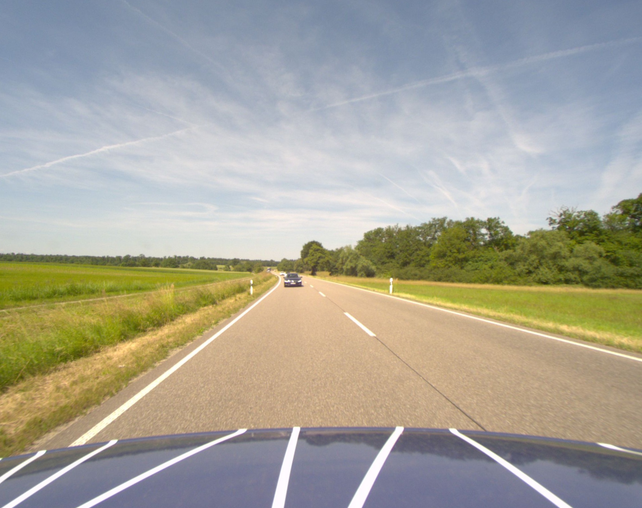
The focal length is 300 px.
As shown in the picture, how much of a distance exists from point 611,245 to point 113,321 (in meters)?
97.4

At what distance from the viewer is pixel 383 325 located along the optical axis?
30.2 feet

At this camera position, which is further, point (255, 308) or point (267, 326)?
point (255, 308)

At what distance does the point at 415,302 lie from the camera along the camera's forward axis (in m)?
16.0

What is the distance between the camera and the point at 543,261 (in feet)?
251

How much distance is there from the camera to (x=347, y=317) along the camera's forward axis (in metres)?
11.0

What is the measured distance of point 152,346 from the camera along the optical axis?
21.9 feet

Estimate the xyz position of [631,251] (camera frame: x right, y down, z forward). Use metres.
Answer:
(69.24, -0.24, 74.92)

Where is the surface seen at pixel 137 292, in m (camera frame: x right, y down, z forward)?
(-13.75, 2.82, 21.46)

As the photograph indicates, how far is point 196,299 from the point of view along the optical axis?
1476cm

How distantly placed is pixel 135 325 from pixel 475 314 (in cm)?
1144

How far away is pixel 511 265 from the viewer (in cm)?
8199

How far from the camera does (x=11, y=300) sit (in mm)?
12211

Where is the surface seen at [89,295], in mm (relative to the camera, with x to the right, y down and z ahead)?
(-13843, 2436, 16946)

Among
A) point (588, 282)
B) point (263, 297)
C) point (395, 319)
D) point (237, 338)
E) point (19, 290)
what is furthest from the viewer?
point (588, 282)

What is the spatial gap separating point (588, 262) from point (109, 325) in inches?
3442

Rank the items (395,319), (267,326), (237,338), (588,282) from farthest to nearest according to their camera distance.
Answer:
(588,282) → (395,319) → (267,326) → (237,338)

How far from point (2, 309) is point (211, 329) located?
31.9ft

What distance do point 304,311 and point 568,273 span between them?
79178mm

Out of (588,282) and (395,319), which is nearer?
(395,319)

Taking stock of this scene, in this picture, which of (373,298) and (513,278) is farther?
(513,278)

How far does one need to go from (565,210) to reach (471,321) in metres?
93.4

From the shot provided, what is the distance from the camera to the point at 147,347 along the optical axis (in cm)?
657
